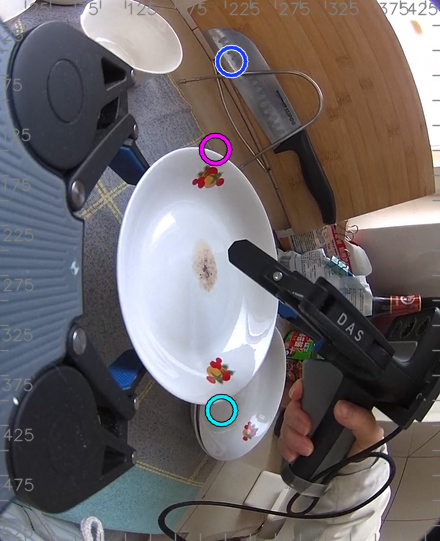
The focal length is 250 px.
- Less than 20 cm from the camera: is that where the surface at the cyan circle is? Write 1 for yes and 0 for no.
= 0
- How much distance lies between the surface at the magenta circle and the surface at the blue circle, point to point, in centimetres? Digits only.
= 12.1
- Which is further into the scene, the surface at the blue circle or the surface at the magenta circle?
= surface at the magenta circle
